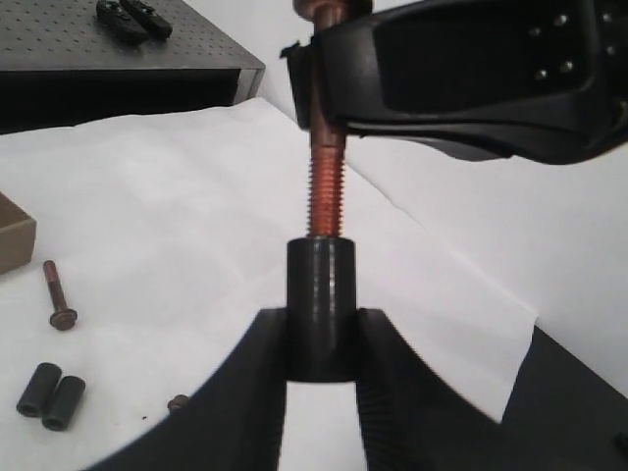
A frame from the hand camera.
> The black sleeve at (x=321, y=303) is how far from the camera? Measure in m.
0.112 m, roughly.
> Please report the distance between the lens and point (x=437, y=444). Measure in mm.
The depth is 64 mm.
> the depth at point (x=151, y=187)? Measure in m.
It's about 0.589 m away.
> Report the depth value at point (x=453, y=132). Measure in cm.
I'd estimate 12.3 cm.
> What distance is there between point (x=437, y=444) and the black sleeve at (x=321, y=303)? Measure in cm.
It's about 5.1 cm.
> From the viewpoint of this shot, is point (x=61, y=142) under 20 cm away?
no
